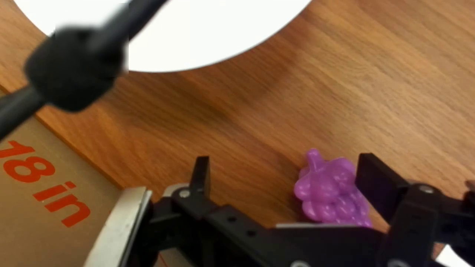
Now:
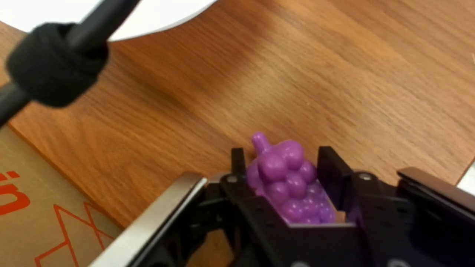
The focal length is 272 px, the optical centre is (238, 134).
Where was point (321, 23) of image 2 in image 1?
[360, 36]
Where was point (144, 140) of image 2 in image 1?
[190, 150]
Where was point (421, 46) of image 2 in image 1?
[457, 58]
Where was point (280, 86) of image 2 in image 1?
[320, 98]
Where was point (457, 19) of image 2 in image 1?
out of view
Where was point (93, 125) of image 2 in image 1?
[141, 136]
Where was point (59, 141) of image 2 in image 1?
[109, 152]
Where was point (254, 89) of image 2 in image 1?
[295, 101]
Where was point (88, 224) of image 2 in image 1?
hidden
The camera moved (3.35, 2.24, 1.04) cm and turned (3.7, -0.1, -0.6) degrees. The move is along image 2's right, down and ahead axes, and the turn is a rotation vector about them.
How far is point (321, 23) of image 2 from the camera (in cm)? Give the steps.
Match in image 1: (360, 36)
Lens distortion: small
Corrected for the turn = (360, 36) rotated by (-3.7, 0.1, 0.6) degrees = (359, 57)
Shift in x = 359 - 321 = 38 px
Pixels from centre = 359 - 238 = 121 px
Depth = (focal length × move right - pixels from centre × move ahead) / shift = (272 × 3.35 - 121 × 1.04) / 38 = (911.2 - 125.84) / 38 = 785.36 / 38 = 20.7 cm
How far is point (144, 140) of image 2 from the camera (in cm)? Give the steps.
Match in image 1: (190, 150)
Lens distortion: small
Corrected for the turn = (190, 150) rotated by (-3.7, 0.1, 0.6) degrees = (190, 167)
Shift in x = 190 - 144 = 46 px
Pixels from centre = 190 - 238 = -48 px
Depth = (focal length × move right - pixels from centre × move ahead) / shift = (272 × 3.35 - (-48) × 1.04) / 46 = (911.2 - (-49.92)) / 46 = 961.12 / 46 = 20.9 cm
